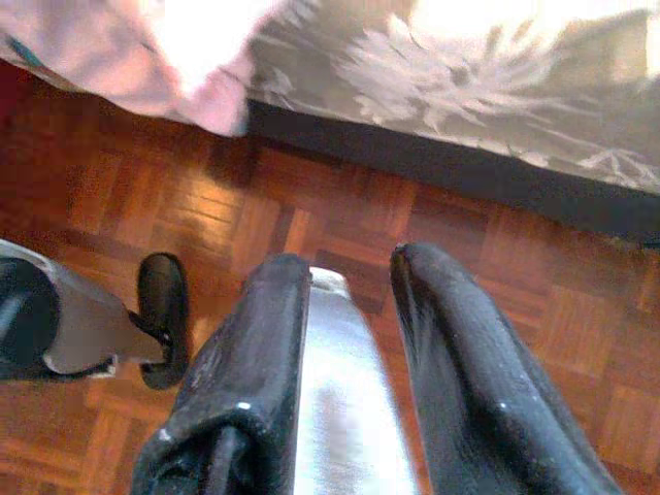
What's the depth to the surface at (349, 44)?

~29.5 cm

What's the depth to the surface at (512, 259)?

~67.1 cm

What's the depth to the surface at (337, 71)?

~33.2 cm

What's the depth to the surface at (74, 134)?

~65.4 cm

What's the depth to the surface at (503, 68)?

~28.5 cm

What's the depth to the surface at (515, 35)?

~25.8 cm

